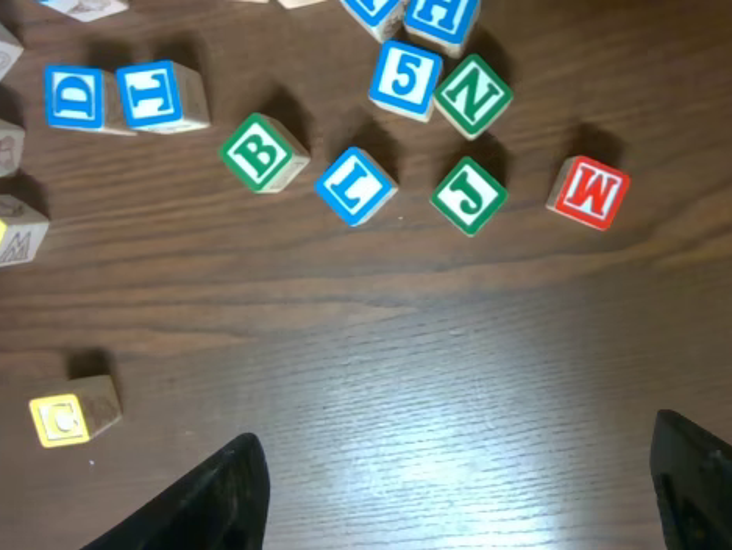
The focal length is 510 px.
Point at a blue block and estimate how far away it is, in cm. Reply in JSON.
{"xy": [356, 186], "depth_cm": 26.1}
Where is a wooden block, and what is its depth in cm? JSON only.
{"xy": [78, 411], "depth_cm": 29.1}
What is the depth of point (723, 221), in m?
0.285
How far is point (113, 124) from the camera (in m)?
0.267
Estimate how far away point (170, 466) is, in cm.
32.8
